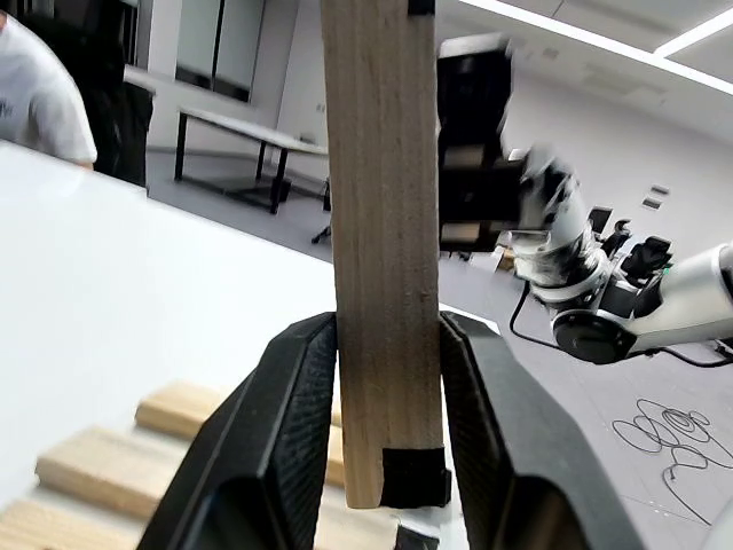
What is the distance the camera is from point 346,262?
0.088 meters

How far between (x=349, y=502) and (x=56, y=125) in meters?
1.143

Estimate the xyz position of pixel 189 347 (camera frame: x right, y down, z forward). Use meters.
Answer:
(-0.192, 0.051, 0.353)

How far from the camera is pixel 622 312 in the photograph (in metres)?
0.331

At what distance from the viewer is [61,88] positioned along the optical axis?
814 mm

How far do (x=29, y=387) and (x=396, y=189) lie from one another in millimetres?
332

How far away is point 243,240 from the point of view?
25.99 inches

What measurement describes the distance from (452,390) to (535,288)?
0.300 m

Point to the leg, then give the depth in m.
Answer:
(380, 229), 0.087 m

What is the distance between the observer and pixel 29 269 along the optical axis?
15.09 inches

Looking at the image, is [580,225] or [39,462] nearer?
[39,462]

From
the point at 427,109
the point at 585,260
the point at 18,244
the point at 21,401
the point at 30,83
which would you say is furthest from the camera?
the point at 30,83

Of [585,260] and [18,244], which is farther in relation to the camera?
[18,244]

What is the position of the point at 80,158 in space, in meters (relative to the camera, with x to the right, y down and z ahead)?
(-0.738, -0.344, 0.860)

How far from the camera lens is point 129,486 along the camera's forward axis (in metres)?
0.200

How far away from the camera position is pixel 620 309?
0.331m

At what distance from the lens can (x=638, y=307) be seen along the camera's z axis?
1.072 feet

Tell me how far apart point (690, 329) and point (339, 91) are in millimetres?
361
